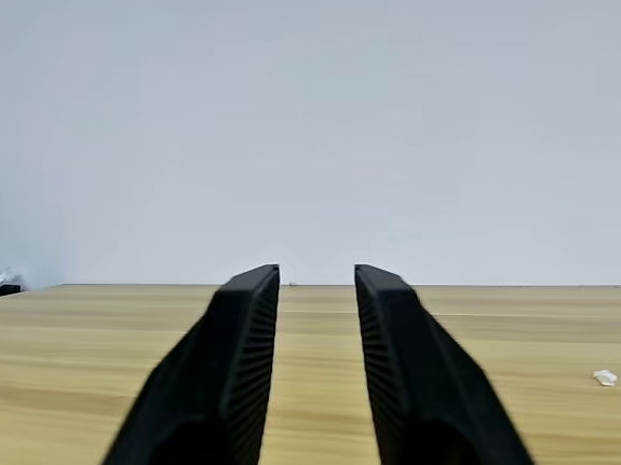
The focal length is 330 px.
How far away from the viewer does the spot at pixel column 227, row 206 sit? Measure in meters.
Roughly 0.791 meters from the viewpoint.

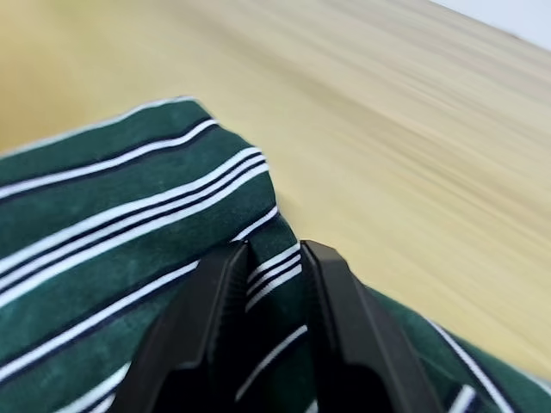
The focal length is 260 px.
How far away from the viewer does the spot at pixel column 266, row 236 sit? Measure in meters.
Roughly 0.102 meters from the viewpoint.

